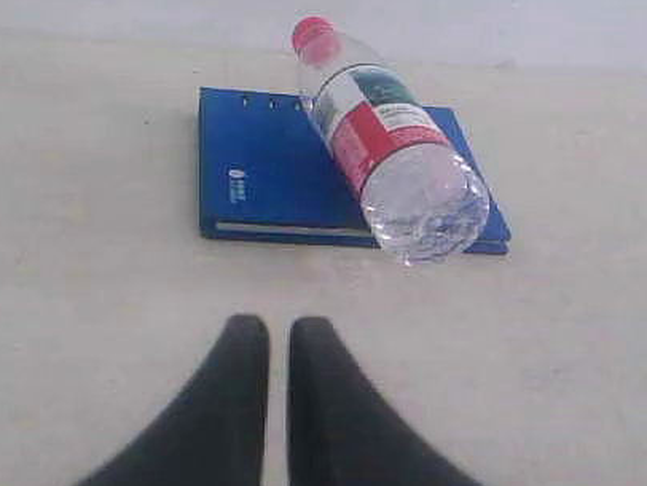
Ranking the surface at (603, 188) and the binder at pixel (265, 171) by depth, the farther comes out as the surface at (603, 188).
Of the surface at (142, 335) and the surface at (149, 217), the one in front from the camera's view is the surface at (142, 335).
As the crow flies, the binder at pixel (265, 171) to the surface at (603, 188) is 10 inches.
